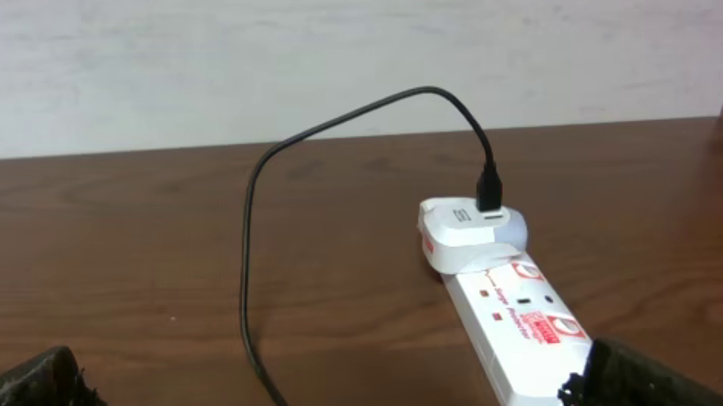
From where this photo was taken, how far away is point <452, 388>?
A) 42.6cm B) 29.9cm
B
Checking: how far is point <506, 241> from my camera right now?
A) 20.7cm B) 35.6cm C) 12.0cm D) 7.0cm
B
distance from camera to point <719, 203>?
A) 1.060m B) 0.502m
B
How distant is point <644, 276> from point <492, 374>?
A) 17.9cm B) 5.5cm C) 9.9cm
A
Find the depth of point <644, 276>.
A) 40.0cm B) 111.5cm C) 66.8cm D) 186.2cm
A
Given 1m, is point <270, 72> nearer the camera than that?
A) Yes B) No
A
